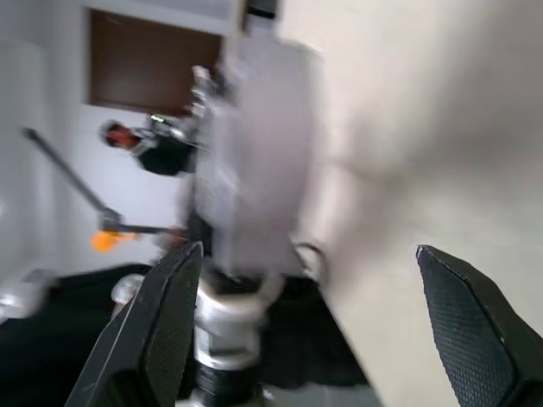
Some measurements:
- Camera distance of pixel (413,112) in millimetres?
- 197 millimeters
- What's the straight distance from pixel (415,104) over to pixel (483,358) in millimetres?
- 159 millimeters
- Find the distance between pixel (483,358) and the camera. In millimetres, please.
- 71 millimeters
- From the camera, how far is pixel (248,347) in millimetres?
- 267 millimeters
- Of pixel (510,225) and pixel (363,149), which has the smaller depth?
- pixel (510,225)
- Can you tell how far pixel (415,104) is from the camera in millimetres?
- 196 millimeters
